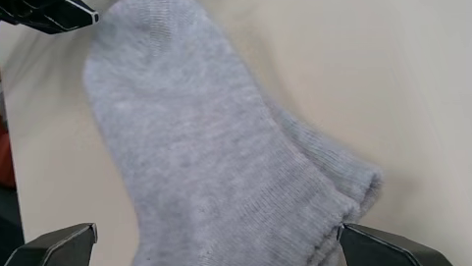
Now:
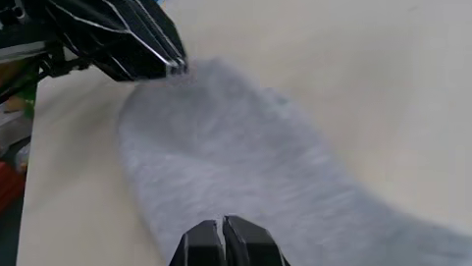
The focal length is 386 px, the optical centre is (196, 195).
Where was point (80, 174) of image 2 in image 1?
[55, 149]
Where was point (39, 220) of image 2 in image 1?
[34, 199]
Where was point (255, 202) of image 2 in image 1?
[181, 151]
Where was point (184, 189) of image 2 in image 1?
[127, 152]
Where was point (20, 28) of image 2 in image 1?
moved
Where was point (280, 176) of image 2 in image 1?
[198, 121]
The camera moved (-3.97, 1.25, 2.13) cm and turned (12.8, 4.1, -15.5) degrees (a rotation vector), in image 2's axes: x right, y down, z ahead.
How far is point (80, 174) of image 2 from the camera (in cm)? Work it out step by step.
Same point in image 1: (55, 149)
Lens distortion: small
With the camera's turn undone = (55, 149) rotated by (-12.8, -4.1, 15.5) degrees = (31, 194)
Disparity in x = 31 - 80 = -49 px
Pixels from centre = 31 - 196 = -165 px
Depth = (focal length * move right - pixels from centre * move ahead) / disparity = (386 * (-3.97) - (-165) * 2.13) / (-49) = (-1532.42 - (-351.45)) / (-49) = -1180.97 / (-49) = 24.1 cm
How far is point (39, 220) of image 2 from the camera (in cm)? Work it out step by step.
Same point in image 1: (34, 199)
Lens distortion: small
With the camera's turn undone = (34, 199) rotated by (-12.8, -4.1, 15.5) degrees = (-9, 237)
Disparity in x = -9 - 39 = -48 px
Pixels from centre = -9 - 196 = -205 px
Depth = (focal length * move right - pixels from centre * move ahead) / disparity = (386 * (-3.97) - (-205) * 2.13) / (-48) = (-1532.42 - (-436.65)) / (-48) = -1095.77 / (-48) = 22.8 cm
